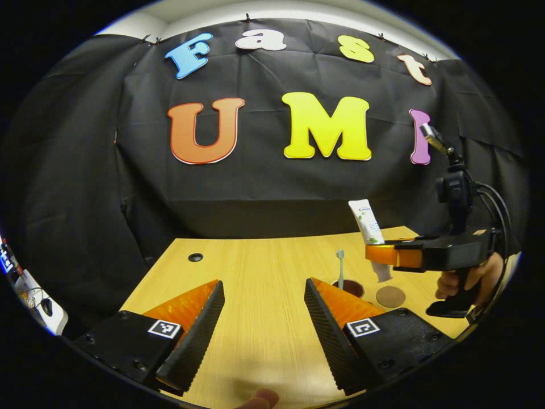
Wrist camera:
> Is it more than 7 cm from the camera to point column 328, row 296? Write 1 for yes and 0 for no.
1
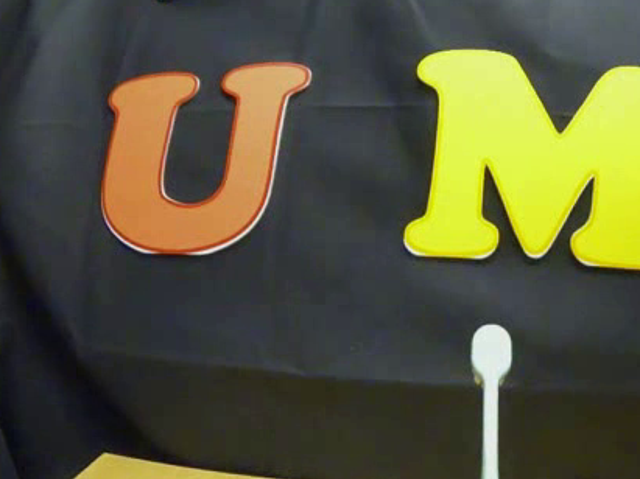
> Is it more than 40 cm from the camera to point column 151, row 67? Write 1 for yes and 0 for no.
1
